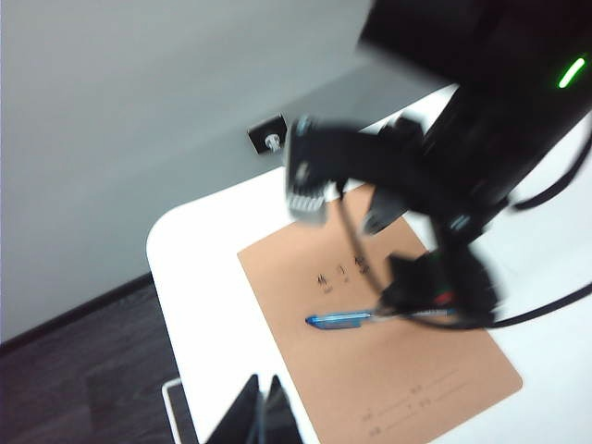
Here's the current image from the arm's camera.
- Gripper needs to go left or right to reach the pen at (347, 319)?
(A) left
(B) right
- B
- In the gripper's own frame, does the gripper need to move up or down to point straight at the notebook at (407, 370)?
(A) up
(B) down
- B
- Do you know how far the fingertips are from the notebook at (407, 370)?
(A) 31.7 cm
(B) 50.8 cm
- A
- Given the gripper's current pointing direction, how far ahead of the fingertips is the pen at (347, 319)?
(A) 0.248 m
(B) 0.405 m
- A
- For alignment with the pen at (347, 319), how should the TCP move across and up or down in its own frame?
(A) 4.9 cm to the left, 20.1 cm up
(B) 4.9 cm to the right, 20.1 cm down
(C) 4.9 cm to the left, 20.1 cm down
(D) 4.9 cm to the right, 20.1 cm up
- B
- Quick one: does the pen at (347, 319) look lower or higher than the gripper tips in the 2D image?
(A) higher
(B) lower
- A
